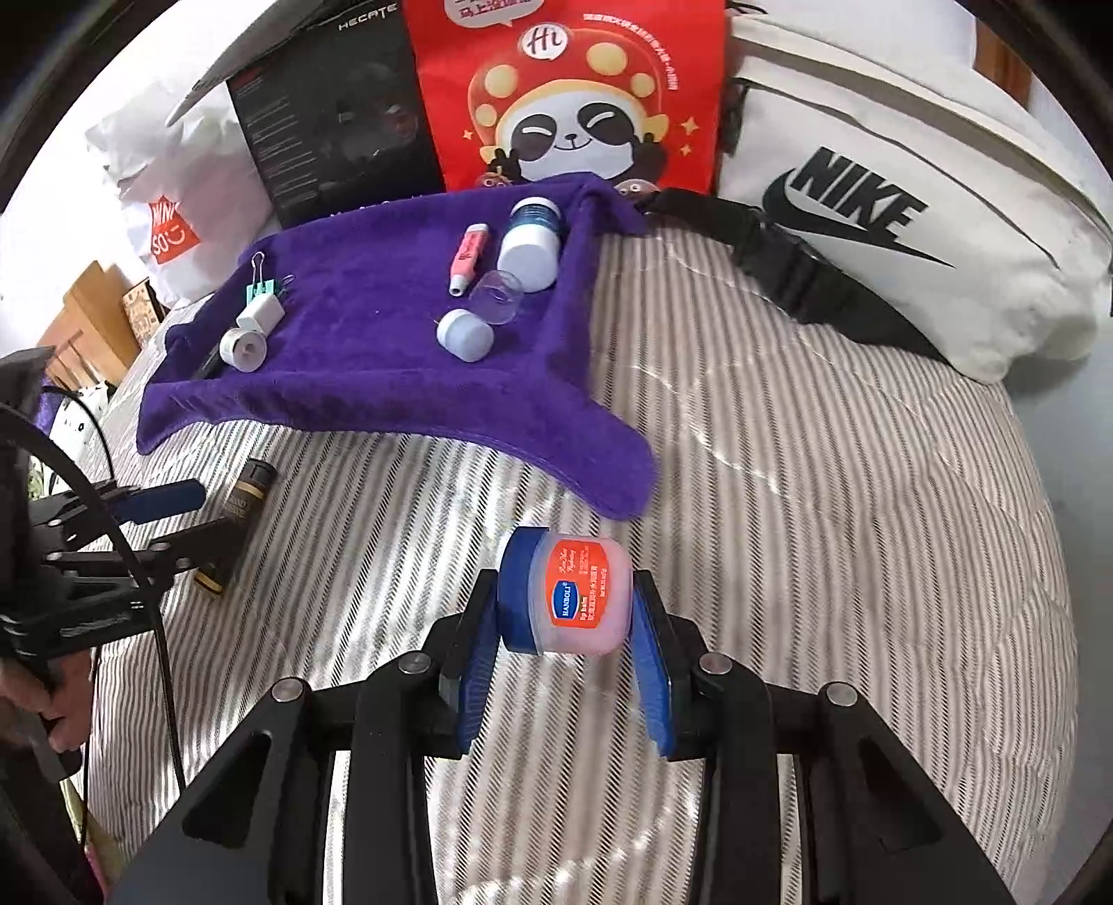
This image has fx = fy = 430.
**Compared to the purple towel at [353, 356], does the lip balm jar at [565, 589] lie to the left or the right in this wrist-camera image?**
right

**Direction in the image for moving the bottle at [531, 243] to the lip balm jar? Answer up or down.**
down

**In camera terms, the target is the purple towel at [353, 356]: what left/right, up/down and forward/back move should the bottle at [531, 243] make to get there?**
10.9 centimetres left; 5.8 centimetres down; 1.5 centimetres forward

